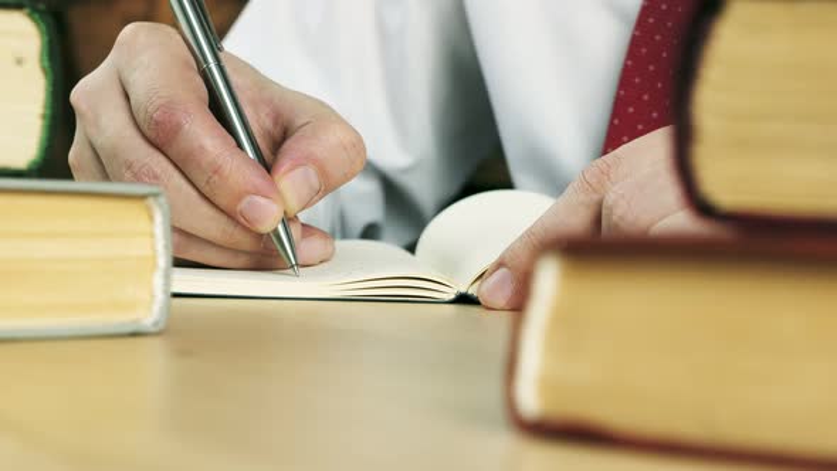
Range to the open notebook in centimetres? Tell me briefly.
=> About 49.7 cm.
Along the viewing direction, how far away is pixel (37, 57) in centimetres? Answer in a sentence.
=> The depth is 47.3 cm.
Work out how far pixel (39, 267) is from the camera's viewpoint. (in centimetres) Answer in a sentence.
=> It's 36.0 cm away.
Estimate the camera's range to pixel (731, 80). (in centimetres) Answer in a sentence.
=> It's roughly 29.0 cm from the lens.
